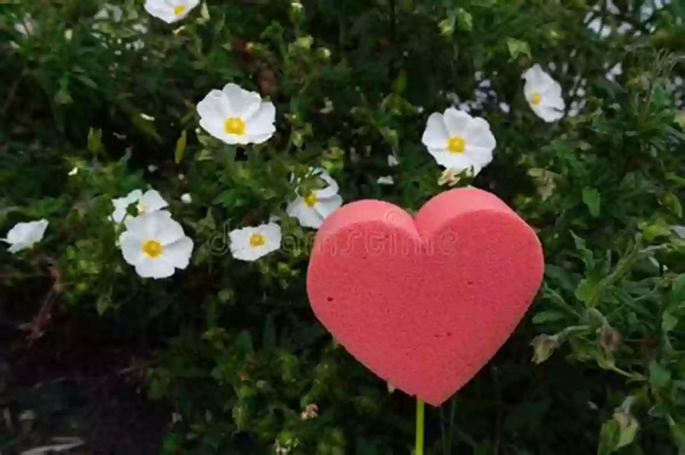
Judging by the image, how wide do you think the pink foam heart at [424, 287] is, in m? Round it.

I'd say 0.08m.

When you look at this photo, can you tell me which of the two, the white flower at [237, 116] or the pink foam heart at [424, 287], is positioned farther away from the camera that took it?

I'd go with the white flower.

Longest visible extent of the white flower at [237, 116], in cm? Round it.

Around 3cm long.

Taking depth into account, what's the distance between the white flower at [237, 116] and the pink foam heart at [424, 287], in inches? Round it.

Roughly 5in in a straight line.

